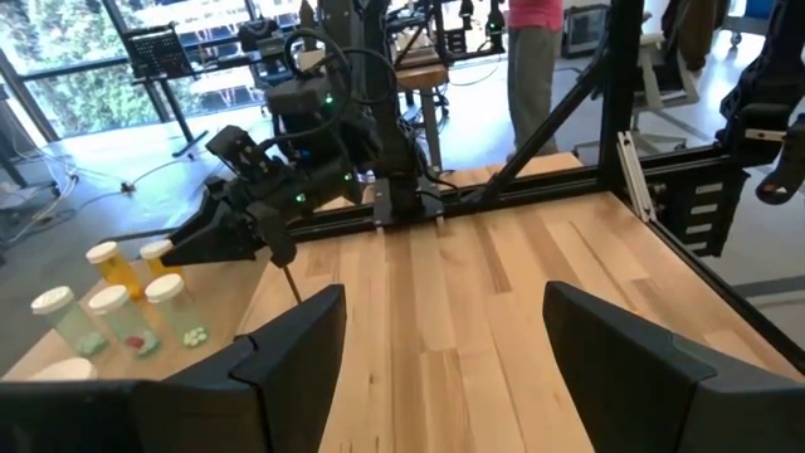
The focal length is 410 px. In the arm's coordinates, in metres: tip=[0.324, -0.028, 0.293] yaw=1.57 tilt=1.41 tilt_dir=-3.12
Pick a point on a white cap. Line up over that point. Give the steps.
White cap: at (57, 297)
Spot straight below the gripper: below the picture
Gap right in the picture ≈ -0.309 m
Gap up in the picture ≈ 0.169 m
Picture right, in the arm's axes = (cos(yaw), sin(yaw)) = (cos(1.57), sin(1.57)) = (0.001, 1.000)
Picture up, in the arm's axes = (-sin(yaw), cos(yaw)) = (-1.000, 0.001)
Move = gap right * picture right + gap up * picture up = -0.309 * (0.001, 1.000) + 0.169 * (-1.000, 0.001) = (-0.169, -0.309) m
New position = tip + move = (0.324, -0.028) + (-0.169, -0.309) = (0.155, -0.337) m
Distance to move = sqrt((-0.169)^2 + (-0.309)^2) = 0.352 m
Lined up before the move (within 0.02 m)? 0.352 >= 0.02, so no
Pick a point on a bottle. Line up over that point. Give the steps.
Bottle: at (105, 256)
Spot straight below the gripper: below the picture
Gap right in the picture ≈ -0.312 m
Gap up in the picture ≈ 0.232 m
Picture right, in the arm's axes = (cos(yaw), sin(yaw)) = (cos(1.57), sin(1.57)) = (0.001, 1.000)
Picture up, in the arm's axes = (-sin(yaw), cos(yaw)) = (-1.000, 0.001)
Move = gap right * picture right + gap up * picture up = -0.312 * (0.001, 1.000) + 0.232 * (-1.000, 0.001) = (-0.232, -0.312) m
New position = tip + move = (0.324, -0.028) + (-0.232, -0.312) = (0.092, -0.340) m
Distance to move = sqrt((-0.232)^2 + (-0.312)^2) = 0.389 m
Lined up before the move (within 0.02 m)? 0.389 >= 0.02, so no
